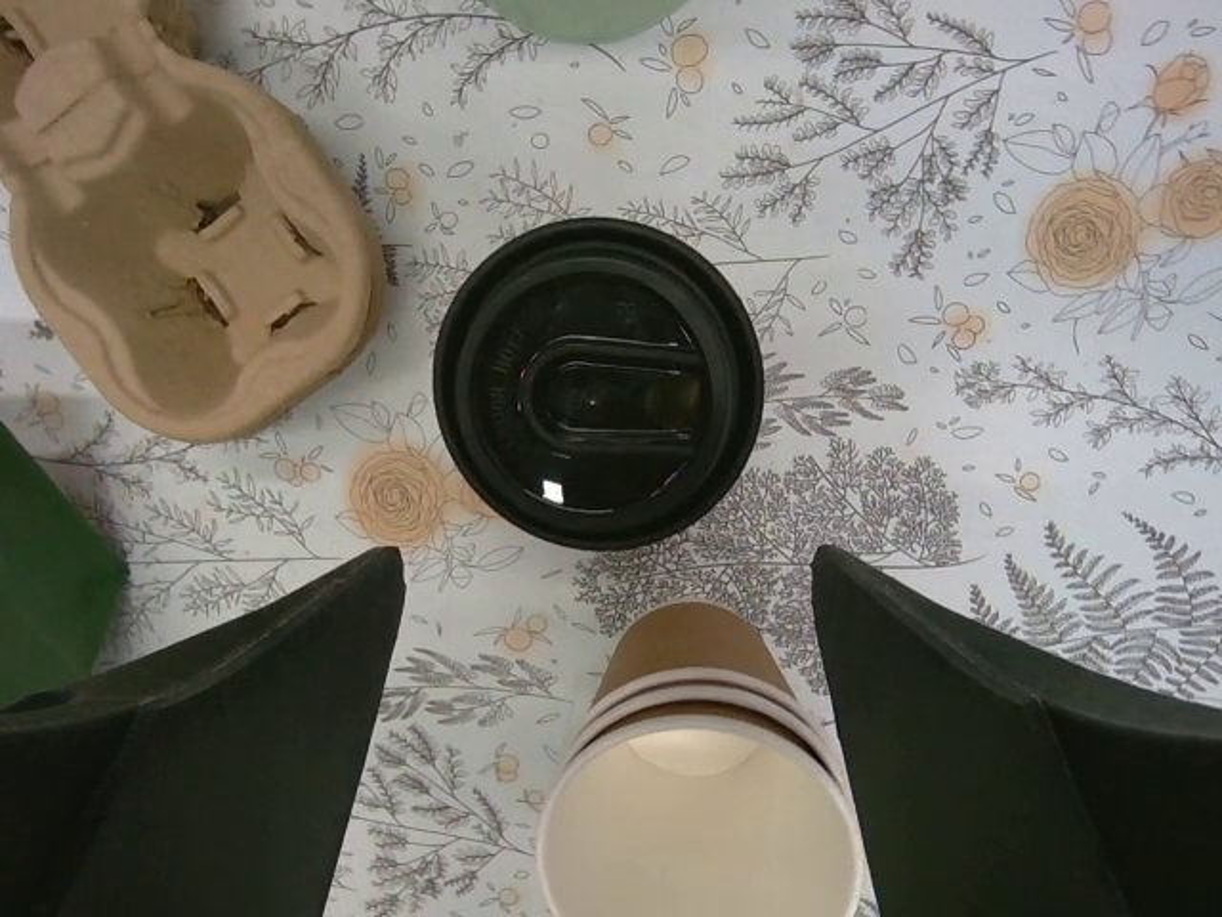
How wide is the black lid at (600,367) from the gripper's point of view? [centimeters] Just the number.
8.6
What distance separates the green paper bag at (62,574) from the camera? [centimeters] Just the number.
27.8
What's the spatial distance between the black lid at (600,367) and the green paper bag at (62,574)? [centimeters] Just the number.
23.1
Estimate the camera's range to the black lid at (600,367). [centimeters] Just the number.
18.8
